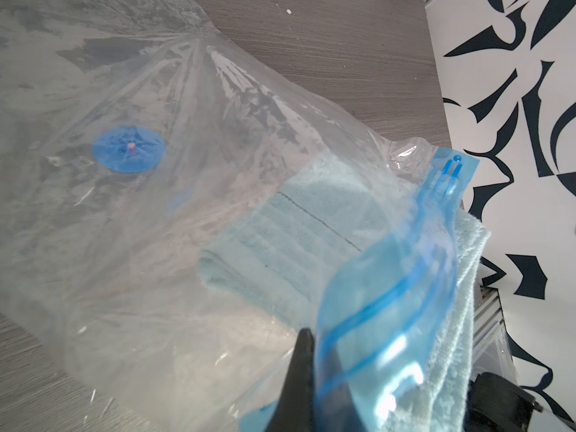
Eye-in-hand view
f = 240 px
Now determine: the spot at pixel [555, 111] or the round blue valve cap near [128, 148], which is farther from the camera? The spot at pixel [555, 111].
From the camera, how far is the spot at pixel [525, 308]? Roughly 537 mm.
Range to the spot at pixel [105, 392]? Roughly 252 mm.
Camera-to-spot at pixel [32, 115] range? Roughly 239 mm.
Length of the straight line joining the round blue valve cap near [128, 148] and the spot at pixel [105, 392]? Roughly 223 mm.
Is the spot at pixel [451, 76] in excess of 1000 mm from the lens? No.
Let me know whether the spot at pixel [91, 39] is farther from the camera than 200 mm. Yes.
